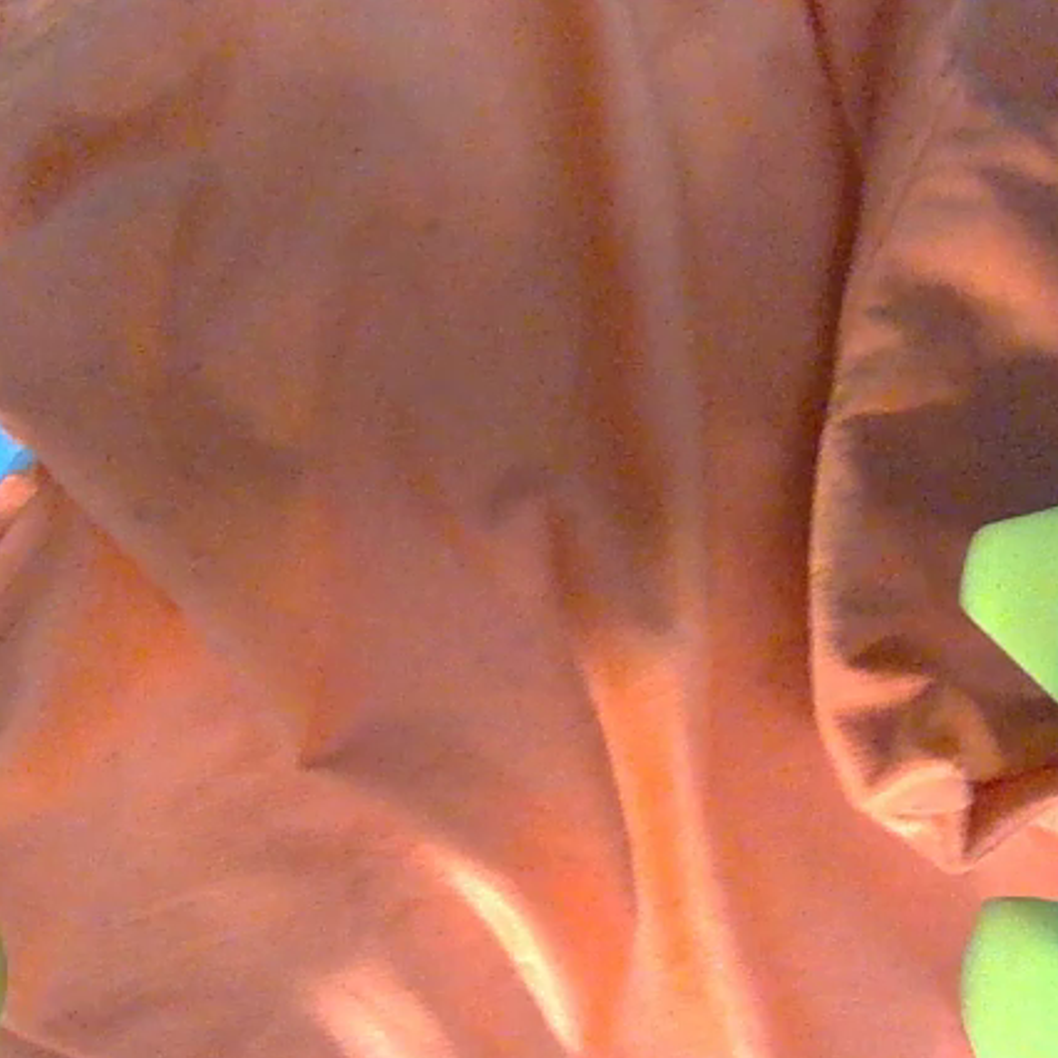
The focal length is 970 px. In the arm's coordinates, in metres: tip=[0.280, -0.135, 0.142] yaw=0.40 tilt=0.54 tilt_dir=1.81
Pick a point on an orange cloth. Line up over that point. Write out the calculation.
Orange cloth: pixel (473, 753)
Where the gripper would land: (425, 776)
Error right in the picture ≈ 0.011 m
Error up in the picture ≈ 0.005 m
Picture right, in the arm's axes = (cos(yaw), sin(yaw)) = (cos(0.40), sin(0.40)) = (0.921, 0.389)
Picture up, in the arm's axes = (-sin(yaw), cos(yaw)) = (-0.389, 0.921)
Move = error right × picture right + error up × picture up = 0.011 × (0.921, 0.389) + 0.005 × (-0.389, 0.921) = (0.008, 0.009) m
Goal = tip + move = (0.280, -0.135) + (0.008, 0.009) = (0.288, -0.126) m
Length of the move = √(0.008² + 0.009²) = 0.012 m
Already lined up (within 0.02 m)? 0.012 < 0.02, so yes
